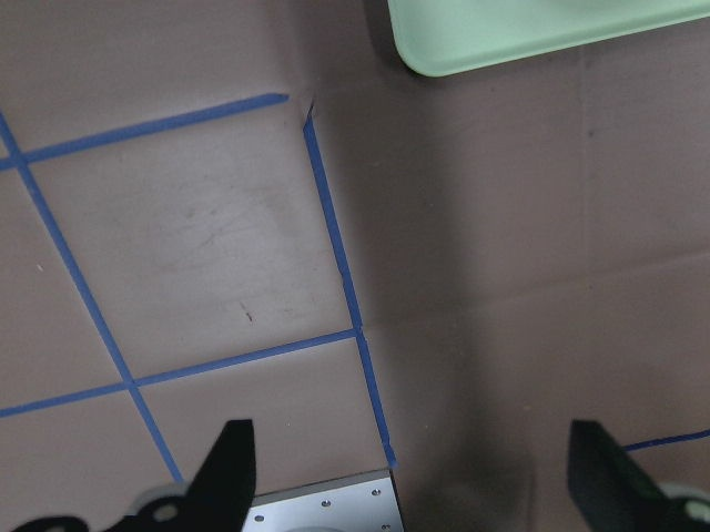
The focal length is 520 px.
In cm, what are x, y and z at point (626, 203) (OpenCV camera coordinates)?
(25.9, -6.1, 51.2)

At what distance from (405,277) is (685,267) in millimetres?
302

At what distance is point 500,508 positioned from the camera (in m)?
0.683

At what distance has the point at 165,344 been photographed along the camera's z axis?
533mm

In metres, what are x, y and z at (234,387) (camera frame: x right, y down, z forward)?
(-0.141, 0.133, 0.563)

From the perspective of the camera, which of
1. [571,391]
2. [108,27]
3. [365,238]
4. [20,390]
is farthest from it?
[571,391]

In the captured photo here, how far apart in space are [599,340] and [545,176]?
212 millimetres

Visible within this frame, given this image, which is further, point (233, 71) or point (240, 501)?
point (233, 71)

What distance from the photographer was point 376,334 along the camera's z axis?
552 mm

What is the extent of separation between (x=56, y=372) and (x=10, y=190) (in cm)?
19.6

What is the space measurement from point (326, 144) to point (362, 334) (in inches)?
7.99

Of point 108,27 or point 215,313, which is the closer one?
point 108,27

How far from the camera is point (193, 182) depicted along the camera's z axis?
0.466m

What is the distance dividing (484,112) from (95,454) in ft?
1.818

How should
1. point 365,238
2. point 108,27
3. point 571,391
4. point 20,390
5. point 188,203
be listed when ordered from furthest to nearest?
point 571,391 > point 20,390 > point 365,238 > point 188,203 > point 108,27

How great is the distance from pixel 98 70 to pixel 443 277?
14.17 inches

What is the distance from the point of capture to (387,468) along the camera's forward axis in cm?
63.4

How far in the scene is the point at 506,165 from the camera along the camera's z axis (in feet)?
1.588

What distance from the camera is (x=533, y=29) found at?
43.5 centimetres

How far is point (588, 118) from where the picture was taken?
18.55 inches

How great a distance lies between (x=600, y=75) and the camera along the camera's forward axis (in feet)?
1.496

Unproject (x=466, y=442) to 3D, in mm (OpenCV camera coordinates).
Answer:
(124, 216, 628)

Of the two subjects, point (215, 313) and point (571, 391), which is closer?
point (215, 313)
